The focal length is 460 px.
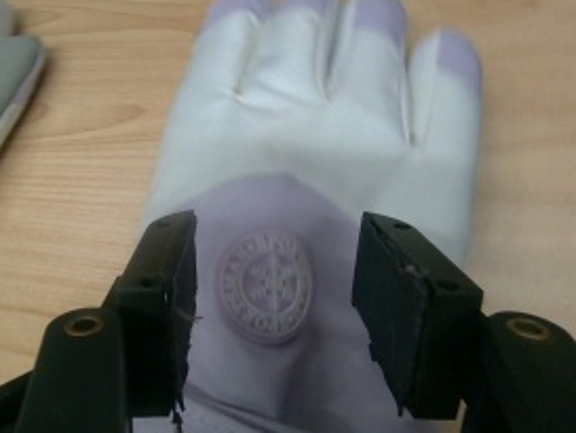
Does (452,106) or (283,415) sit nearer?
(283,415)

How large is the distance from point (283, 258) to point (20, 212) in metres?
0.139

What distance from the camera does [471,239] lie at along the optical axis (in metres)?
0.164

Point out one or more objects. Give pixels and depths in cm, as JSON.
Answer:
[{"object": "round badge", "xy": [266, 286], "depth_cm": 10.3}]

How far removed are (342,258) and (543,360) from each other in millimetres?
54

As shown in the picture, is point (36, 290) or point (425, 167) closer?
point (425, 167)

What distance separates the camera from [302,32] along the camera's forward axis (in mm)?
160

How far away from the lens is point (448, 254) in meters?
0.123

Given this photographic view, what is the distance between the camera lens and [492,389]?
68 mm

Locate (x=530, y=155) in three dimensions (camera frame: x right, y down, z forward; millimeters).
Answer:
(86, -22, 177)

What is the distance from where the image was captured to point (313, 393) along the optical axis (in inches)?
3.91

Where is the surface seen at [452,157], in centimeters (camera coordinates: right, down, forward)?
(4.5, -1.6, 13.5)

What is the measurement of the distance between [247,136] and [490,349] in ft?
0.293

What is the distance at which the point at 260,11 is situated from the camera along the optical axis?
0.178 meters

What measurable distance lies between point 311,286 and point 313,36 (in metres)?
0.094

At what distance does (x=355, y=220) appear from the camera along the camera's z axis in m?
0.120

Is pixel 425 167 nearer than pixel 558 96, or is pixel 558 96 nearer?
pixel 425 167

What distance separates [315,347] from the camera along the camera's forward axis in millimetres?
102
